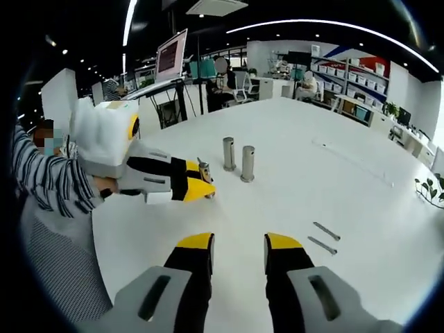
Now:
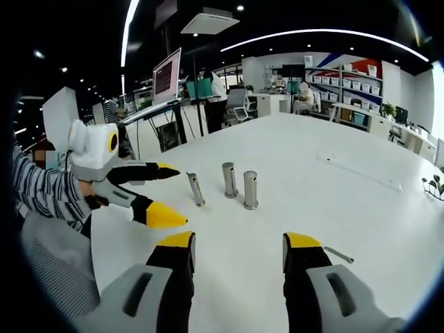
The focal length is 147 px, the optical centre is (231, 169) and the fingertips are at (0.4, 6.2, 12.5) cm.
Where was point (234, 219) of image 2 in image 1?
[231, 191]
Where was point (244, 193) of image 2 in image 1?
[242, 167]
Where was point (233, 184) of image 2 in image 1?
[232, 158]
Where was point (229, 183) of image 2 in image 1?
[228, 157]
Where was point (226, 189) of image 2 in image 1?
[225, 162]
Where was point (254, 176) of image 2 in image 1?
[252, 150]
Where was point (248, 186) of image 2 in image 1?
[245, 160]
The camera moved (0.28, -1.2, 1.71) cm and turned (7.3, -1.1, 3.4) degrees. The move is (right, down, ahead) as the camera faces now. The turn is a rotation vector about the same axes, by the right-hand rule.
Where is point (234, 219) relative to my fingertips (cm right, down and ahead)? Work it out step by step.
Match in image 1: (231, 191)
Lens distortion: small
With the camera's turn undone = (231, 191) rotated by (-7.3, 1.1, -3.4) degrees = (236, 211)
Shift in y = 211 - 219 = -8 px, too small to triangulate
Depth ≈ 22.4 cm
Right of the camera ≈ 0.4 cm
Down from the camera ≈ 7.9 cm
From the fingertips = (right, down, depth) - fingertips = (0.4, 7.9, 22.4) - (0.4, 6.2, 12.5) = (0.0, 1.7, 9.9) cm
Would the fingertips close on that exact spot? no
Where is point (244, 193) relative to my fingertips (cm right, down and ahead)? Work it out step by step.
Match in image 1: (242, 167)
Lens distortion: small
With the camera's turn undone = (242, 167) rotated by (-7.3, 1.1, -3.4) degrees = (245, 185)
Shift in y = 185 - 193 = -8 px, too small to triangulate
Depth ≈ 23.3 cm
Right of the camera ≈ 2.2 cm
Down from the camera ≈ 3.9 cm
From the fingertips = (right, down, depth) - fingertips = (2.2, 3.9, 23.3) - (0.4, 6.2, 12.5) = (1.8, -2.3, 10.8) cm
Would the fingertips close on that exact spot? no
